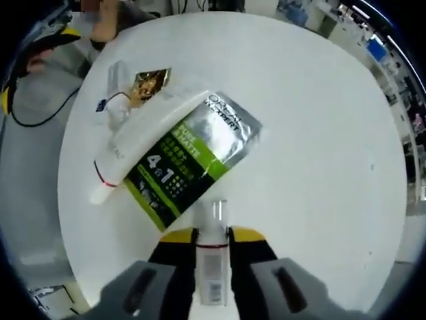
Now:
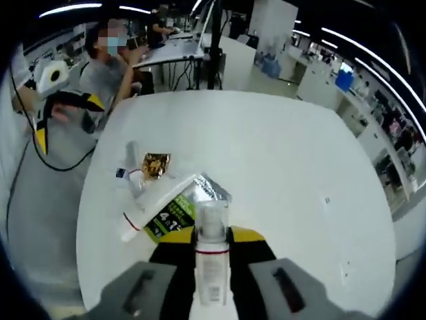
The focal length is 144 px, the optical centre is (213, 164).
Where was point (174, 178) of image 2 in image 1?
[172, 98]
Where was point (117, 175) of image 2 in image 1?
[97, 109]
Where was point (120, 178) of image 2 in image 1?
[100, 112]
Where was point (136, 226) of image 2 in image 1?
[108, 181]
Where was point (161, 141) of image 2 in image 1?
[160, 58]
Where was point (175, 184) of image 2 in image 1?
[173, 107]
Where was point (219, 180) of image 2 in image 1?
[246, 104]
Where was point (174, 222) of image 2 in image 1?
[169, 171]
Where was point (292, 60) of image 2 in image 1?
[320, 13]
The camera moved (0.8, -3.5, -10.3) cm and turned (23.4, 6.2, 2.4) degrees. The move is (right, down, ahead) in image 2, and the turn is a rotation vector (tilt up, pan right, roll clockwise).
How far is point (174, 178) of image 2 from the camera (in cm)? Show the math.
Match in image 1: (172, 98)
Lens distortion: too large to triangulate
Estimated depth ≈ 25.0 cm
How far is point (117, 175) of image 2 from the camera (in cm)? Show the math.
Match in image 1: (97, 109)
Lens distortion: too large to triangulate
Estimated depth ≈ 26.2 cm
